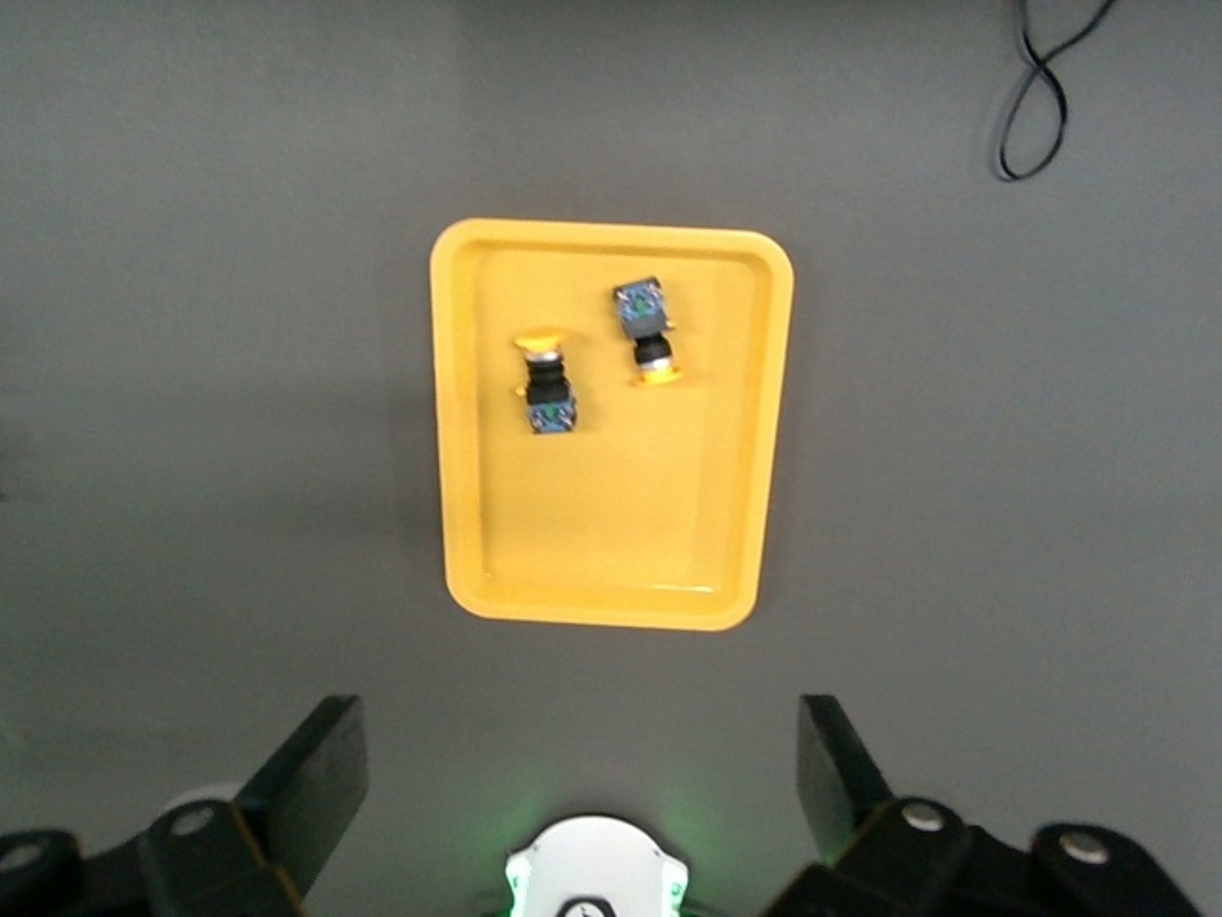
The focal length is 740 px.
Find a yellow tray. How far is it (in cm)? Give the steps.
Position in the image: (611, 537)
Edge pixels: (594, 623), (614, 227)
Apparent size = √((614 − 594)² + (623 − 227)²) = 397 px
Actual size ≈ 33.6 cm
Depth = focal length × actual size ÷ apparent size = 740 × 33.6 ÷ 397 = 62.6 cm
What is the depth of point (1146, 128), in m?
0.518
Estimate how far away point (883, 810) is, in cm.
10.8
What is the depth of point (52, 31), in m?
0.531
